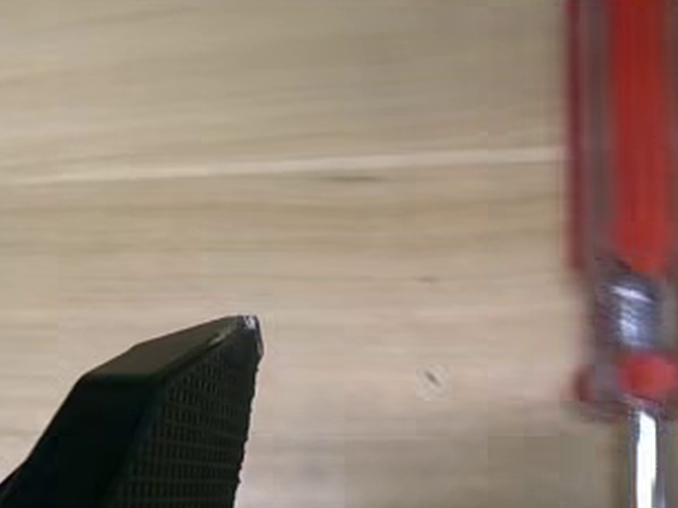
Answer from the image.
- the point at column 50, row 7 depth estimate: 21.8 centimeters
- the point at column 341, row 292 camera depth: 18.2 centimeters
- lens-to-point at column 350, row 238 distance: 18.5 centimeters
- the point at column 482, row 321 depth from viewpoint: 17.4 centimeters
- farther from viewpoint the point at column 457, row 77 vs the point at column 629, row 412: the point at column 457, row 77
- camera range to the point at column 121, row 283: 19.4 centimeters
